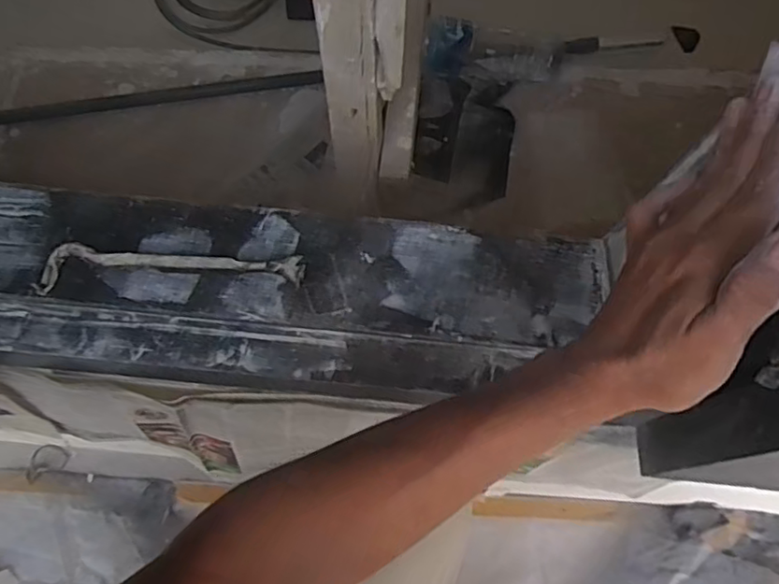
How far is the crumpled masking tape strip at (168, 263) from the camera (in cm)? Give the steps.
Edge pixels: (43, 270), (302, 260)
True size ≈ 19.1 cm
Size in the image = √((302 - 43)² + (270 - 260)²) = 259 px
Focal length ≈ 590 px
Distance = focal length × true size / size in the image = 590 × 19.1 / 259 = 43.5 cm
